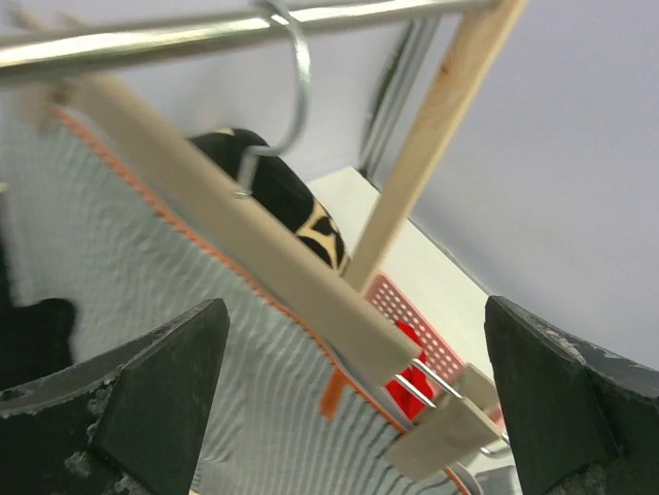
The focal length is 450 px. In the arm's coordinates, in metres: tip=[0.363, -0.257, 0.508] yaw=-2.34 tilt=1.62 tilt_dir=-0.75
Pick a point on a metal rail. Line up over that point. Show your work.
Metal rail: at (124, 41)
Going straight down, the gripper lands at: (291, 438)
Error right in the image ~ -0.073 m
Error up in the image ~ 0.016 m
Image right, in the arm's axes = (cos(yaw), sin(yaw)) = (cos(-2.34), sin(-2.34)) = (-0.696, -0.718)
Image up, in the arm's axes = (-sin(yaw), cos(yaw)) = (0.718, -0.696)
Move = error right * image right + error up * image up = -0.073 * (-0.696, -0.718) + 0.016 * (0.718, -0.696) = (0.062, 0.041) m
Goal = tip + move = (0.363, -0.257) + (0.062, 0.041) = (0.425, -0.216) m
Length of the move = sqrt(0.062**2 + 0.041**2) = 0.074 m
Lined up before moving (within 0.02 m)? 0.074 >= 0.02, so no
